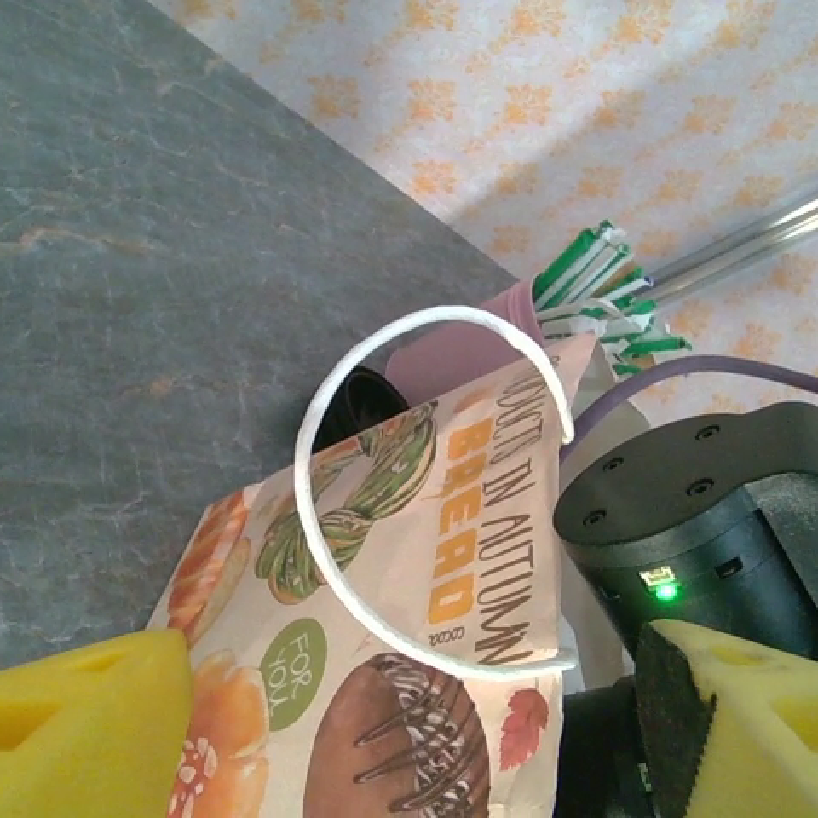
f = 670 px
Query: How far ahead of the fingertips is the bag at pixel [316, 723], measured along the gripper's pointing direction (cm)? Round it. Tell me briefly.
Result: Approximately 9 cm.
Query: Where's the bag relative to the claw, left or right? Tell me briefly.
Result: I'd say left.
